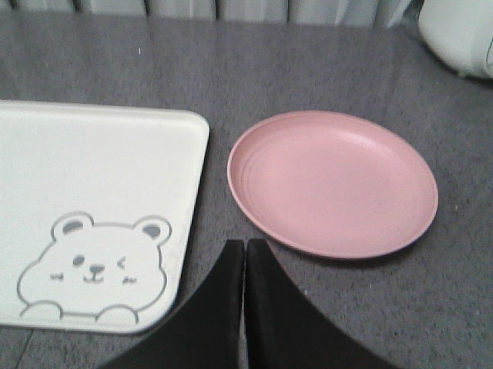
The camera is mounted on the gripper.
How far to the side of the end effector does the pink plate @ <331, 184> lie (cm)? Roughly is fine. Tell me briefly.
Answer:
Approximately 9 centimeters right.
What's the camera's distance to the pink plate @ <331, 184> (cm)? Roughly is fine. Tell me briefly.
Answer:
Approximately 39 centimeters.
